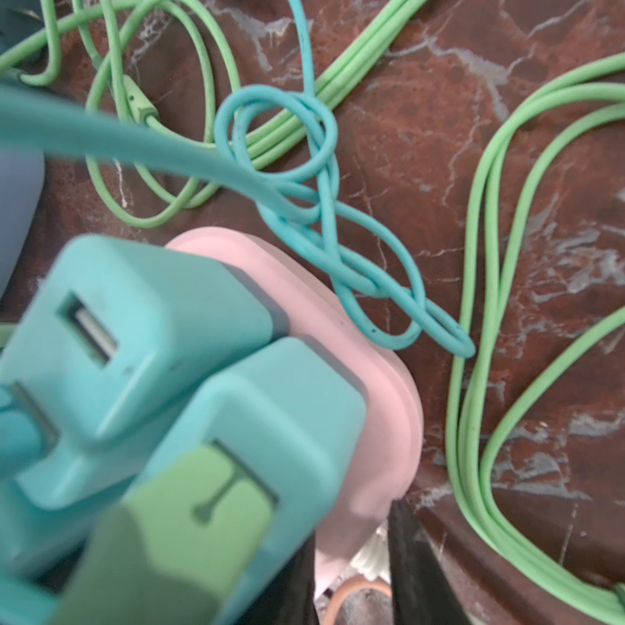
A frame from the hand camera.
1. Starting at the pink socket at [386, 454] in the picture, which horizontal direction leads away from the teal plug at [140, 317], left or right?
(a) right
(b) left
a
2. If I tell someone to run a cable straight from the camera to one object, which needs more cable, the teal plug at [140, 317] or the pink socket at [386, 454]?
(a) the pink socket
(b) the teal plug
a
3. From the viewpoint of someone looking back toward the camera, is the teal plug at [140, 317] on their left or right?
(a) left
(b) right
b
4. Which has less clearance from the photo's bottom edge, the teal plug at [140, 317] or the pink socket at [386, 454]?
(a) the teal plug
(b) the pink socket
b
